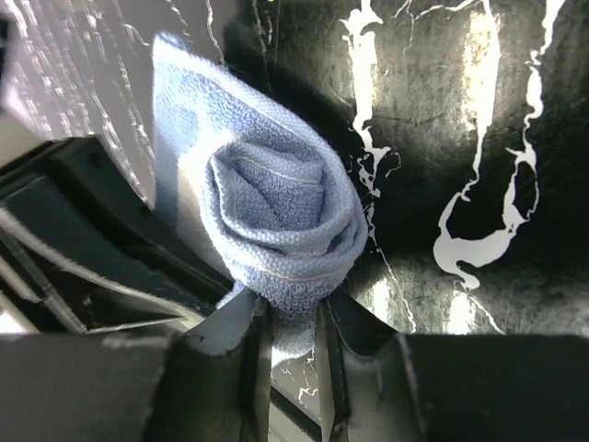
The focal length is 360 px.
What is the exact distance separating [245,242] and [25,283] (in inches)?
4.13

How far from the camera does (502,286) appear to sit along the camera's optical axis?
0.103 metres

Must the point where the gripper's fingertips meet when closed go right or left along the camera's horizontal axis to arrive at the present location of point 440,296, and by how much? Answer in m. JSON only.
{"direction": "right", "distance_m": 0.050}

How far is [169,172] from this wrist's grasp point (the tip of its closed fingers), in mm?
78

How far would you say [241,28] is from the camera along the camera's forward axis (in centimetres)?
13.0

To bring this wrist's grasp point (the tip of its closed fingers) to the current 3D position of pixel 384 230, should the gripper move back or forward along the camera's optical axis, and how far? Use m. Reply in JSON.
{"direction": "back", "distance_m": 0.023}

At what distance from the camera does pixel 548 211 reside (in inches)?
3.33

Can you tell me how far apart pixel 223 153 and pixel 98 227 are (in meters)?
0.084

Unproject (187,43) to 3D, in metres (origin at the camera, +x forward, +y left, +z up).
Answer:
(0.159, 0.049, 0.081)

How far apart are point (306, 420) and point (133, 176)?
0.247 m

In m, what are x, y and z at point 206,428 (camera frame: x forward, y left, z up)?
(0.053, 0.014, -0.030)

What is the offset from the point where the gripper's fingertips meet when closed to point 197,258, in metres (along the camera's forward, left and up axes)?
(0.028, 0.048, 0.003)

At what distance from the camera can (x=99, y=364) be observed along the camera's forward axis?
0.032 m

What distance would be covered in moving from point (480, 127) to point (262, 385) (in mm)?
87

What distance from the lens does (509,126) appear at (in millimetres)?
82

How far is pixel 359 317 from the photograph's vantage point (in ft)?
0.294

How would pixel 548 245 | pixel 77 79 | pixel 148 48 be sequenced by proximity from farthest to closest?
pixel 77 79, pixel 148 48, pixel 548 245

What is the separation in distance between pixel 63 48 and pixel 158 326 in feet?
0.821

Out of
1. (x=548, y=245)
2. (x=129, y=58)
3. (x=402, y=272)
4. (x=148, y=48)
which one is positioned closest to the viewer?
(x=548, y=245)

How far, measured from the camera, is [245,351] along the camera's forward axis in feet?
0.229

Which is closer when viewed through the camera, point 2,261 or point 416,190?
point 416,190

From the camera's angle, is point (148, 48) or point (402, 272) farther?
point (148, 48)

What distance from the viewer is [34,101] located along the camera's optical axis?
468 mm

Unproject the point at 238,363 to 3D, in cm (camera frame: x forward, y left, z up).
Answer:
(6.2, 1.0, -2.4)

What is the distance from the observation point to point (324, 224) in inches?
4.47

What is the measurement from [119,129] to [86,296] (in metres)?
0.158
